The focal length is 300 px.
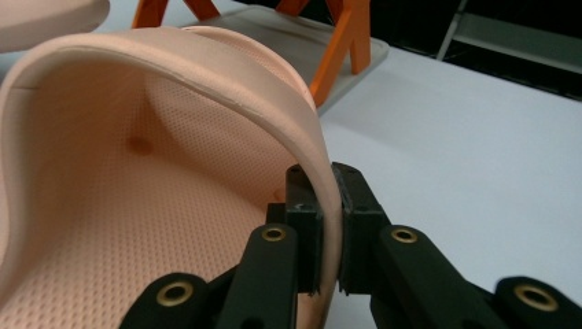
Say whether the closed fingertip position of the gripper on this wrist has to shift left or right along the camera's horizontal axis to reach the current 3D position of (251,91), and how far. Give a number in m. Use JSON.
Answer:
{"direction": "left", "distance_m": 0.019}

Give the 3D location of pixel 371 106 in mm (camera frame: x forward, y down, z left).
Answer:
(303, -61, -83)

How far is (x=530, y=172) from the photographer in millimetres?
247

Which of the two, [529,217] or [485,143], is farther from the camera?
[485,143]

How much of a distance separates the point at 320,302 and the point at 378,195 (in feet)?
0.471

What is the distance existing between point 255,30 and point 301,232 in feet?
1.264

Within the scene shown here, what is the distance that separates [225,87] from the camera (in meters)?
0.073

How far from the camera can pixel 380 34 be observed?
164.0 cm

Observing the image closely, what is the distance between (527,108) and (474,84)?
0.205ft

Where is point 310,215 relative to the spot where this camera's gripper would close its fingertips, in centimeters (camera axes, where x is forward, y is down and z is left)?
(-3.6, 0.5, 0.4)

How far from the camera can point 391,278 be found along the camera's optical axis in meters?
0.061

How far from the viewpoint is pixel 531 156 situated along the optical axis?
10.35 inches

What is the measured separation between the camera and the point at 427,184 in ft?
0.748

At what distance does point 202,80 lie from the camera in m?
0.072

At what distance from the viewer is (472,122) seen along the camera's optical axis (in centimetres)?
29.6

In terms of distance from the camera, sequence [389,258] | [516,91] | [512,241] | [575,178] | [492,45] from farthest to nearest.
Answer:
[492,45] > [516,91] > [575,178] > [512,241] > [389,258]

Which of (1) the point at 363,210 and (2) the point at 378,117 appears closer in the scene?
(1) the point at 363,210

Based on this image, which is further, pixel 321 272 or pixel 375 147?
pixel 375 147

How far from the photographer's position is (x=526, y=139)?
0.926 ft

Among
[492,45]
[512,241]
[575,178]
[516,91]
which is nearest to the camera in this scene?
[512,241]

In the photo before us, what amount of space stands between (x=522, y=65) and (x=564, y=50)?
363mm

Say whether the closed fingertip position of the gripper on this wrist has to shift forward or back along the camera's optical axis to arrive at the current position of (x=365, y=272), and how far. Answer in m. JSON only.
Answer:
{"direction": "back", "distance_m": 0.035}

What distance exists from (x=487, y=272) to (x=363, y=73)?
23.3 centimetres

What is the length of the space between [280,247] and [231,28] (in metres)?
0.402

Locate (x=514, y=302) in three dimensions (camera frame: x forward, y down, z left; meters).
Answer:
(0.052, 0.024, -0.040)

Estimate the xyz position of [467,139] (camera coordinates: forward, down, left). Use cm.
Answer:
(27.5, -2.5, -16.5)

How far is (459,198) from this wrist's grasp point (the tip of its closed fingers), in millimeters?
159
